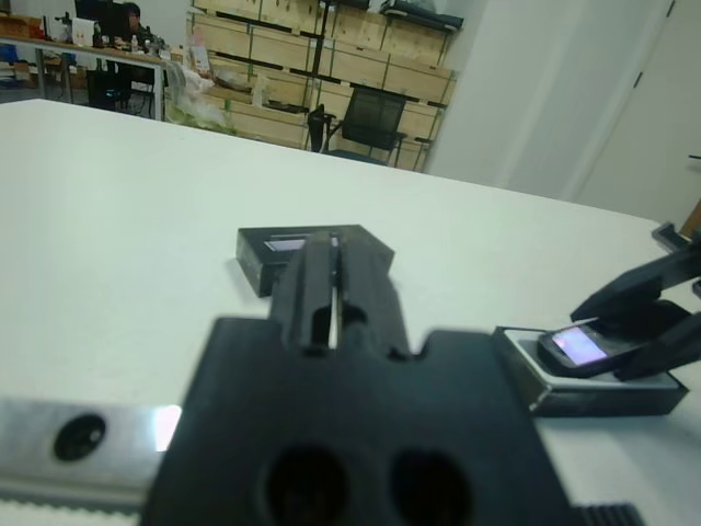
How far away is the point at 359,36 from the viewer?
2486mm

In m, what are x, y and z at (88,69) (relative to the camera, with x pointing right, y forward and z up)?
(-2.219, 2.901, 1.782)

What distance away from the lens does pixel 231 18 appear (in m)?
2.45

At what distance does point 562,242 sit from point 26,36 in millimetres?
3578

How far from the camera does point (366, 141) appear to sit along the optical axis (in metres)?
2.36

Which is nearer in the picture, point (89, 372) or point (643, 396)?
point (89, 372)

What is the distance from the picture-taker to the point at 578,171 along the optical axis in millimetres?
2447

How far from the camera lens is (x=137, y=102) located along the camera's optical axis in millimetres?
2915

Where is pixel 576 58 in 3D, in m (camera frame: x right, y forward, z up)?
(1.683, 2.174, 1.415)

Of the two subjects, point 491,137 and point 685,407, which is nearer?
point 685,407

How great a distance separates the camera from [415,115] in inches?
98.69

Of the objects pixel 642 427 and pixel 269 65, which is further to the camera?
pixel 269 65

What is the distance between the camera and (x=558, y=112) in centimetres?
231.7

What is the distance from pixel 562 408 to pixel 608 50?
9.990 feet

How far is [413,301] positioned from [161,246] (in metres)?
0.19

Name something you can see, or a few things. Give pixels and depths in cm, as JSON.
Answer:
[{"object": "black chair", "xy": [368, 119], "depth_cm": 231.1}]

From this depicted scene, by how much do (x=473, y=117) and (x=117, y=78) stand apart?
2988 millimetres

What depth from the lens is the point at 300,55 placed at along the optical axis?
98.73 inches
